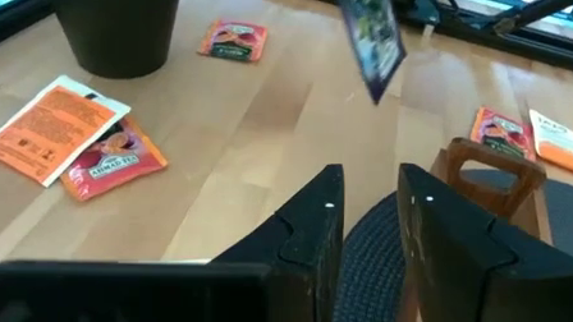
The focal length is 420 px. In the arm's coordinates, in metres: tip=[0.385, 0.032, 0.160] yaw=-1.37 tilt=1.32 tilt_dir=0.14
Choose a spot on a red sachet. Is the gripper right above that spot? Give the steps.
Red sachet: pixel (123, 156)
Where the gripper would land: below the image
Error right in the image ~ -0.129 m
Error up in the image ~ 0.152 m
Image right, in the arm's axes = (cos(yaw), sin(yaw)) = (cos(-1.37), sin(-1.37)) = (0.199, -0.980)
Image up, in the arm's axes = (-sin(yaw), cos(yaw)) = (0.980, 0.199)
Move = error right * image right + error up * image up = -0.129 * (0.199, -0.980) + 0.152 * (0.980, 0.199) = (0.123, 0.157) m
New position = tip + move = (0.385, 0.032) + (0.123, 0.157) = (0.508, 0.189) m
Length of the move = sqrt(0.123**2 + 0.157**2) = 0.199 m
Lined up (within 0.02 m)? 0.199 >= 0.02, so no
